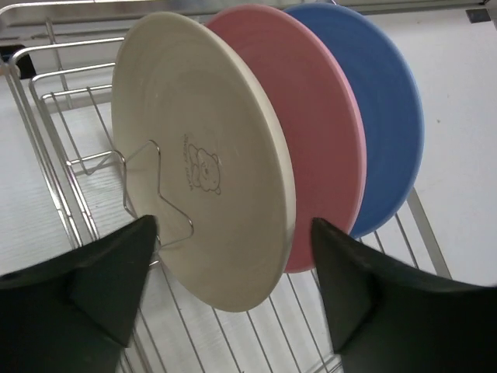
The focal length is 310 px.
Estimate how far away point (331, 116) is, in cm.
16.7
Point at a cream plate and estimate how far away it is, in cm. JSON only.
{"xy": [187, 95], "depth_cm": 18.6}
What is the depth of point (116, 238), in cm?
10.9
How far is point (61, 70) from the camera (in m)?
0.29
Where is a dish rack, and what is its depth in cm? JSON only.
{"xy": [71, 39], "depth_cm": 30.3}
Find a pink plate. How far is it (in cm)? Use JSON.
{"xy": [303, 79], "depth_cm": 17.6}
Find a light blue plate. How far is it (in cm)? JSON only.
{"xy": [378, 74], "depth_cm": 20.3}
